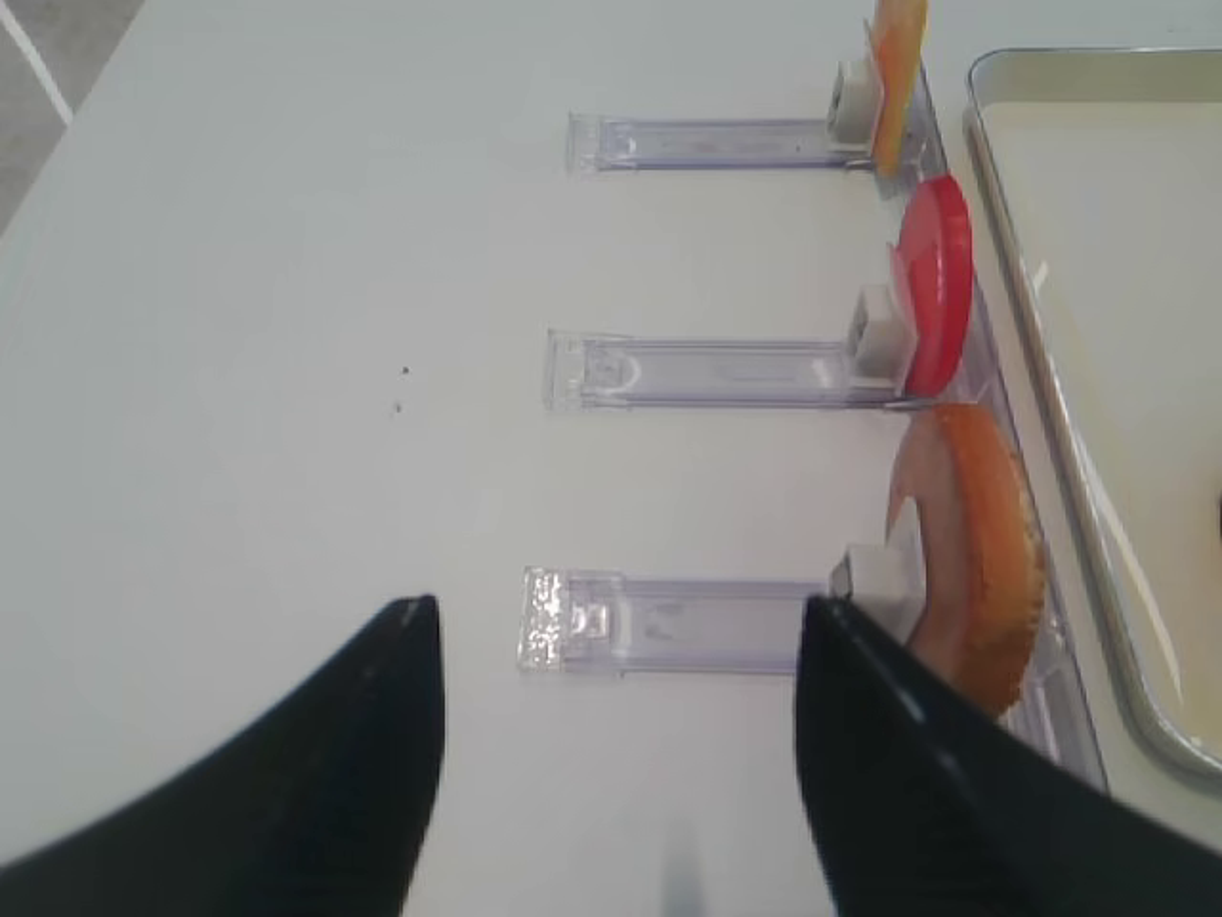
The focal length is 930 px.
Q1. real length of the tomato slice?
a. 2 cm
b. 8 cm
c. 5 cm
d. 4 cm
A1. b.

Q2. Find the distance between the tomato slice and the camera.
a. 33 cm
b. 58 cm
c. 101 cm
d. 19 cm
A2. a.

